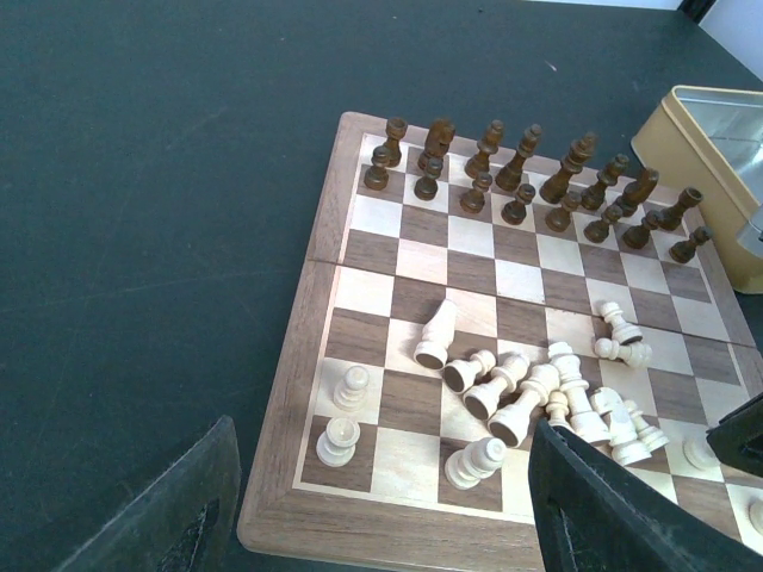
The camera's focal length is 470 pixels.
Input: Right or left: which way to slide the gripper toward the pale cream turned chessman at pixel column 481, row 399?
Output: Right
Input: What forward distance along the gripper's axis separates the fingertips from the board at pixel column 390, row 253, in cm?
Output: 18.8 cm
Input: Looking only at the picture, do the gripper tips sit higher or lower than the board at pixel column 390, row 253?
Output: Lower
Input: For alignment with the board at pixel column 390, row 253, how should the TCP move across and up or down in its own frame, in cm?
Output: 0.1 cm to the right, 2.9 cm down
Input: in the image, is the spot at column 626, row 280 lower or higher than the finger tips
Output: Higher
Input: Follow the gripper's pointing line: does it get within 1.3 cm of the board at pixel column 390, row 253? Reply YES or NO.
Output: NO
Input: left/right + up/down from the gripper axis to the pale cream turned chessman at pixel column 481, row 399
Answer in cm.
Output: 4.4 cm to the right, 7.2 cm down
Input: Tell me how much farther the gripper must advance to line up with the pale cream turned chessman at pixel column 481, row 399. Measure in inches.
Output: 4.2 in
